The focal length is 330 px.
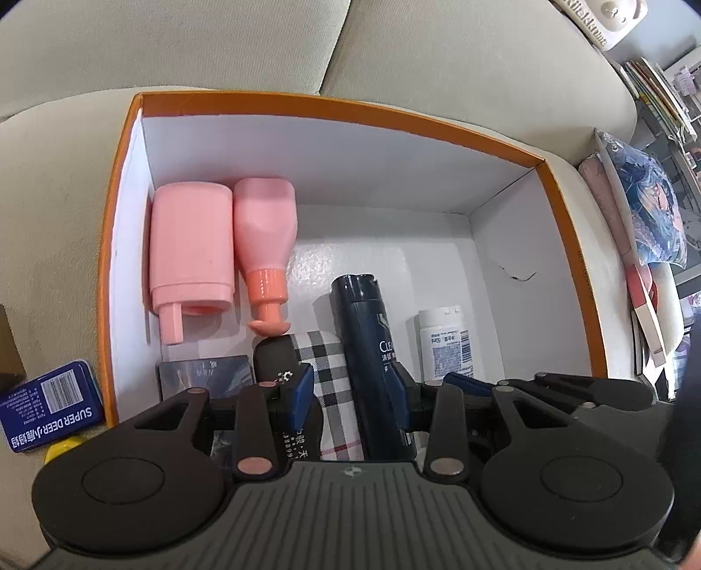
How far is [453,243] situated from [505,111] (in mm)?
333

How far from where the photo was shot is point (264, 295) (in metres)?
0.183

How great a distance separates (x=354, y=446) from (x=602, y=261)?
0.583 metres

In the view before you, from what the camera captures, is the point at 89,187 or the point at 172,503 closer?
the point at 172,503

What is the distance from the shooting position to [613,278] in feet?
1.628

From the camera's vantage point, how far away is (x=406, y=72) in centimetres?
35.0

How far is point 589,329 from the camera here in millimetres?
206

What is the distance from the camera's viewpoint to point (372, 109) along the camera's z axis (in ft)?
0.542

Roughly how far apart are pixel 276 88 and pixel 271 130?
21.9cm

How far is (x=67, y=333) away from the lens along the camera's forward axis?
160mm

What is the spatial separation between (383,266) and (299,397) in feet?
0.582

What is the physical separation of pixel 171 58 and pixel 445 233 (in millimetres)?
339

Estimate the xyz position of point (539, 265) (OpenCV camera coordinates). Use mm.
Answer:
(163, -26, 248)

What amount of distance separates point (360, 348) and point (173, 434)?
0.488 ft

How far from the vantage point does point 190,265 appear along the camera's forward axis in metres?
0.151

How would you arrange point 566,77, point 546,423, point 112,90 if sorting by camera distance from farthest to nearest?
point 566,77, point 112,90, point 546,423

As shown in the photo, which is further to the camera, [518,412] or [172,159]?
[172,159]

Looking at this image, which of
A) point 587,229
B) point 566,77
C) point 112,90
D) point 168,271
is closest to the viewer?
point 168,271

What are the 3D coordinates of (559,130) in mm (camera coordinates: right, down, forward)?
(430, -339, 506)

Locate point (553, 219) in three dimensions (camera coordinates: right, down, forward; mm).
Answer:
(167, -63, 227)

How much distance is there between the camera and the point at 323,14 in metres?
0.256

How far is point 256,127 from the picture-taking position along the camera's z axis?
0.158 m

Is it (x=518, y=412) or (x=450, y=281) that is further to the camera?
(x=450, y=281)
